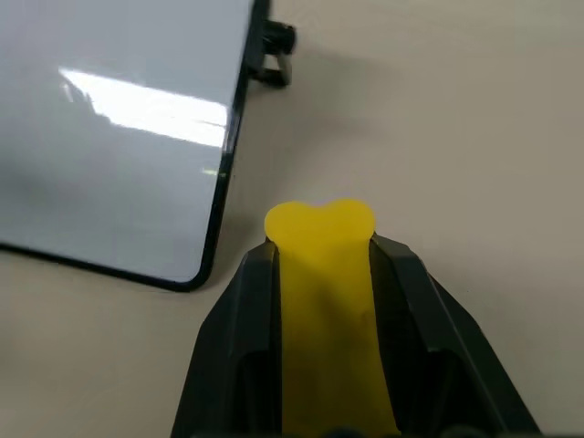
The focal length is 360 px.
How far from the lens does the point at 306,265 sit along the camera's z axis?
0.09 metres

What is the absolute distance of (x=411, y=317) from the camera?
0.07 metres

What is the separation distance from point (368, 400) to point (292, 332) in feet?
0.07

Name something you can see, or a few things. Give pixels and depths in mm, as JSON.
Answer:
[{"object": "eraser", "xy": [323, 302], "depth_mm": 91}]

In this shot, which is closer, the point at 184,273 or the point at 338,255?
the point at 338,255

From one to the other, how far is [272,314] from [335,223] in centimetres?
3.8

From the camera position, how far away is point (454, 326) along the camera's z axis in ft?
0.21

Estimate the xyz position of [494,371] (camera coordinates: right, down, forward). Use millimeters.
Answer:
(35, 26, 60)

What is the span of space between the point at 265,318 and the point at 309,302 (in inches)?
1.10

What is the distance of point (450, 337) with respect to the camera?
0.204 feet

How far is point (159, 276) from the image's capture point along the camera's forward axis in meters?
0.13

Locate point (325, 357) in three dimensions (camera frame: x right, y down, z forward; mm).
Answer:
(9, 33, 86)

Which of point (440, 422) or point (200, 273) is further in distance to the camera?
point (200, 273)

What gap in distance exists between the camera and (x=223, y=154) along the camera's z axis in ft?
0.43

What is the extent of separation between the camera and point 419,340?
63 mm

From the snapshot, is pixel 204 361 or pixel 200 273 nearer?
pixel 204 361

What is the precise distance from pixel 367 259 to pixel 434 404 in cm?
3.9

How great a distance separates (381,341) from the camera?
0.08 m
